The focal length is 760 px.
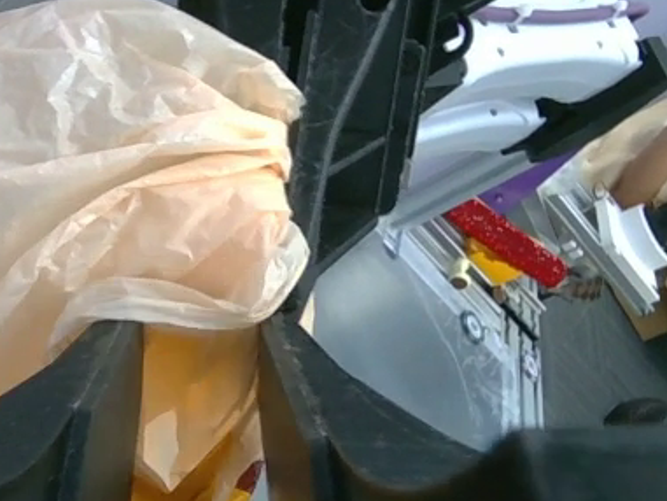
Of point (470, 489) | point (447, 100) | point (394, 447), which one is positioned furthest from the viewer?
point (447, 100)

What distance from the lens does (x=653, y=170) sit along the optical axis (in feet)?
4.487

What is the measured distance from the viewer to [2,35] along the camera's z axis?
0.141 meters

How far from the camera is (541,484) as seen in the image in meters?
0.035

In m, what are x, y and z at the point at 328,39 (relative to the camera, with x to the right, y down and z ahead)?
(-0.002, -0.048, 0.172)

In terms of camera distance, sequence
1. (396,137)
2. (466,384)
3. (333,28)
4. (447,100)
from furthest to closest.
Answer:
(466,384)
(447,100)
(396,137)
(333,28)

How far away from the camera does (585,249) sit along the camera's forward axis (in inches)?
52.87

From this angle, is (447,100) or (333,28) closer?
(333,28)

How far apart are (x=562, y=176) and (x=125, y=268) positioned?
1.195 meters

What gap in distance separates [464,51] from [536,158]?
20.5cm

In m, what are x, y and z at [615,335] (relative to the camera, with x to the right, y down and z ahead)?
(1.406, 0.429, 4.130)

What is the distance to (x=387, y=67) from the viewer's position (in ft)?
0.667

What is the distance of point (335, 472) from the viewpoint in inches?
2.76

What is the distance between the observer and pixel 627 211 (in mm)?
1390

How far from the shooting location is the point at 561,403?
127.03 inches

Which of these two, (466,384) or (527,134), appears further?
(466,384)

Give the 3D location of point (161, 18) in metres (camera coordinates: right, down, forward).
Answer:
(-0.035, -0.048, 0.150)

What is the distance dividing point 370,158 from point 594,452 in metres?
0.178

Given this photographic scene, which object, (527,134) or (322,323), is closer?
(527,134)

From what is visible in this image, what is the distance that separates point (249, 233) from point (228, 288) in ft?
0.035

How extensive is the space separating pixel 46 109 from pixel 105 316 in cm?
4.2

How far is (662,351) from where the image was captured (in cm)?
466.8

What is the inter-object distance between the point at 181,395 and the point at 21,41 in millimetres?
75
